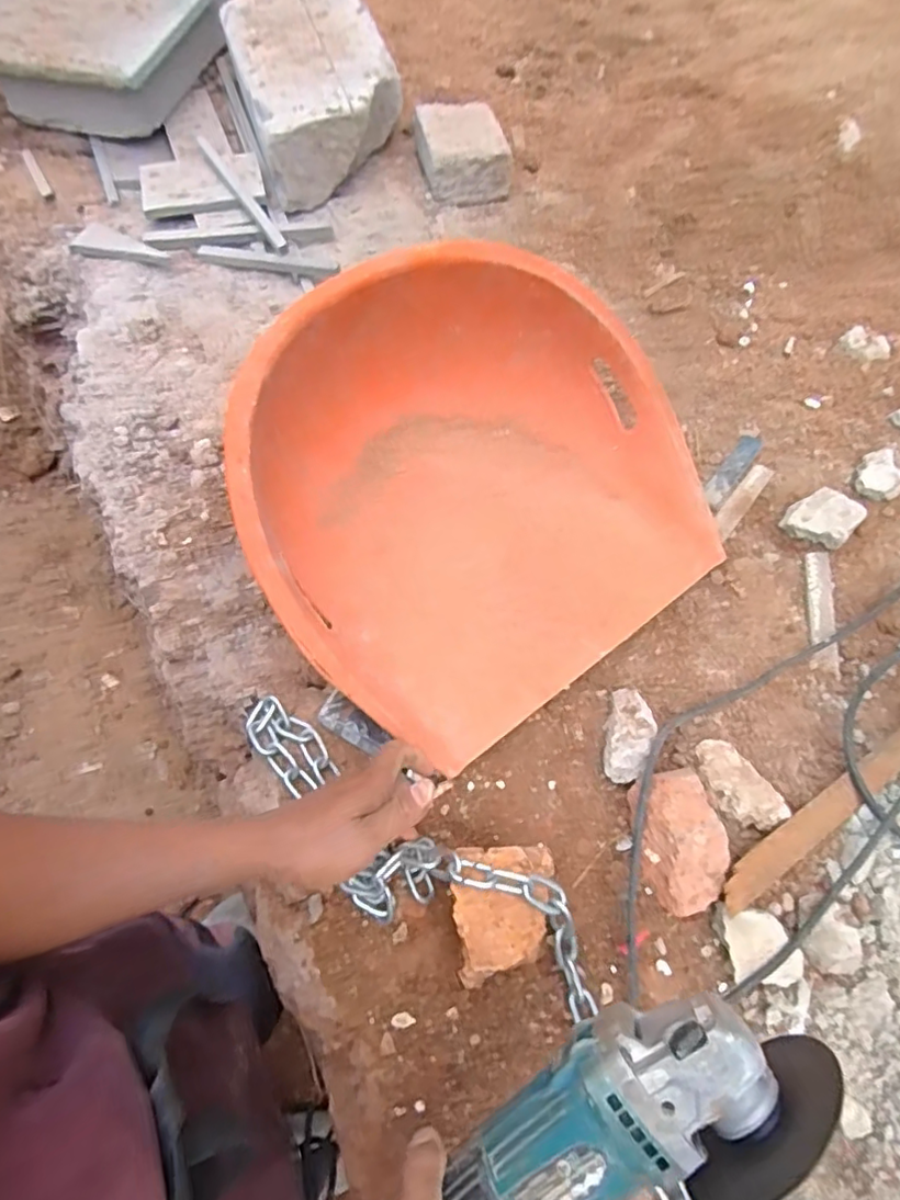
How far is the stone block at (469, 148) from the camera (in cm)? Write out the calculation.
Endpoints: (462, 104), (462, 206)
Real size ≈ 13.8 cm
Size in the image = 206 − 104 = 102 px
Focal length ≈ 630 px
Depth = focal length × real size / size in the image = 630 × 13.8 / 102 = 85.2 cm
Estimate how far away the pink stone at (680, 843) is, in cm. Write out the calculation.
Endpoints: (685, 767), (685, 919)
Real size ≈ 12.9 cm
Size in the image = 919 − 767 = 152 px
Depth = focal length × real size / size in the image = 630 × 12.9 / 152 = 53.5 cm
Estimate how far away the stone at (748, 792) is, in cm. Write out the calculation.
Endpoints: (695, 746), (774, 827)
Real size ≈ 10.1 cm
Size in the image = √((774 − 695)² + (827 − 746)²) = 113 px
Depth = focal length × real size / size in the image = 630 × 10.1 / 113 = 56.3 cm
